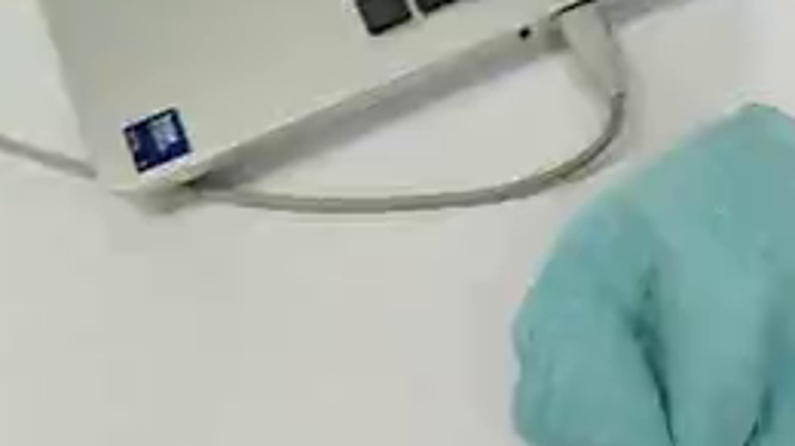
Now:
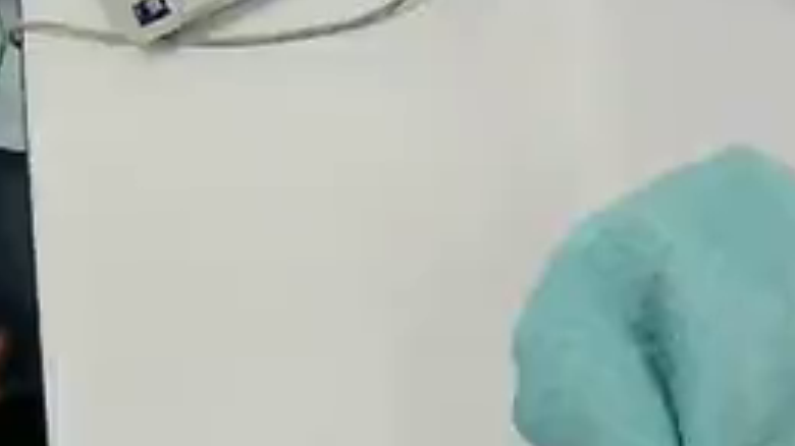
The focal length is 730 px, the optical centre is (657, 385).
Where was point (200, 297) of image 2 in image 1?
out of view
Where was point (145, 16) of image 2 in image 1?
[146, 153]
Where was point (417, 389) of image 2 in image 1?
out of view
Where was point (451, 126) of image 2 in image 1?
hidden
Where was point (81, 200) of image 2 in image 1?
out of view
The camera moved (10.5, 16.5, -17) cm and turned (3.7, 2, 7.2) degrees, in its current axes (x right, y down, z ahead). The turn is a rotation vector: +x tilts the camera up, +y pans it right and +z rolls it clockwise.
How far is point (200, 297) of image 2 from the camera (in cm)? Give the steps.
Match in image 1: out of view, so can't triangulate
Depth by eye: about 36.0 cm
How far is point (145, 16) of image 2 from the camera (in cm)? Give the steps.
Match in image 1: (146, 153)
Lens distortion: small
Corrected for the turn = (146, 153) rotated by (-3.7, -2, -7.2) degrees = (93, 266)
Disparity in y = 266 - 16 = 250 px
Pixels from centre = 266 - 385 = -119 px
Depth = (focal length * move down - pixels from centre * move ahead) / disparity = (730 * 16.5 - (-119) * (-17)) / 250 = (12045 - 2023) / 250 = 10022 / 250 = 40.1 cm
